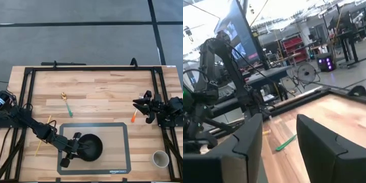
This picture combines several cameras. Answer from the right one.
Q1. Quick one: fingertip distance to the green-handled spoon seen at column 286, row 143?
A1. 426 mm

